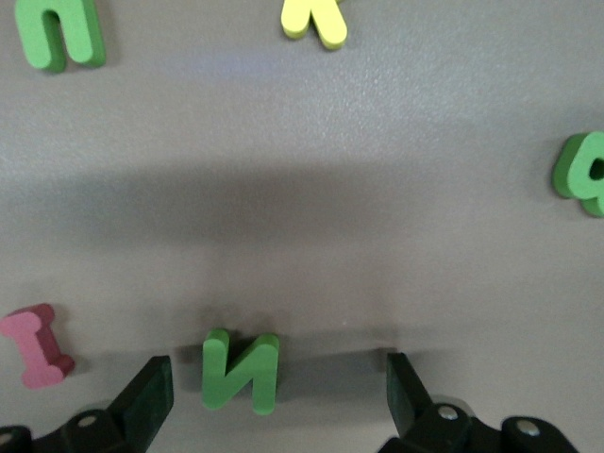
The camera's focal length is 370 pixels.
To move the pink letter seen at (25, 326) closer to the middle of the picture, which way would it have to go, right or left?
Right.
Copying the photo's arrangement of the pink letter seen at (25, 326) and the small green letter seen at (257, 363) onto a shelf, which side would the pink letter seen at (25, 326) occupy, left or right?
Left.
